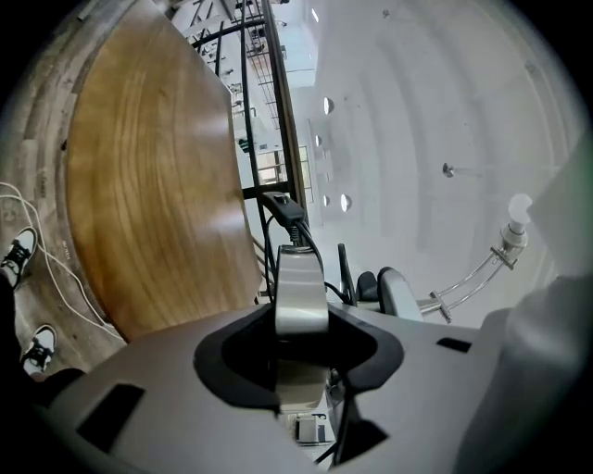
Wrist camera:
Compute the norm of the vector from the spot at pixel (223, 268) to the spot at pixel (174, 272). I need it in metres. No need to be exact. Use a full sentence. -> A string stretched from the spot at pixel (223, 268) to the spot at pixel (174, 272) would measure 0.19 metres.
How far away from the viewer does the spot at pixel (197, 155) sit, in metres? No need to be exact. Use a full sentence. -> In camera coordinates, the spot at pixel (197, 155) has a depth of 0.31 metres.
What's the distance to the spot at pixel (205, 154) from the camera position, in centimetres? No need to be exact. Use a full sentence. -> The estimated depth of the spot at pixel (205, 154) from the camera is 34 centimetres.
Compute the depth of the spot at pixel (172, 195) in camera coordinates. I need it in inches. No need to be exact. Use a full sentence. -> The camera sees the spot at pixel (172, 195) at a depth of 9 inches.
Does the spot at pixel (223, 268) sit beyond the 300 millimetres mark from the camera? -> Yep
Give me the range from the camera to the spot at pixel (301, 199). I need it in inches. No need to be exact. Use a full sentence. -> In camera coordinates, the spot at pixel (301, 199) has a depth of 26 inches.
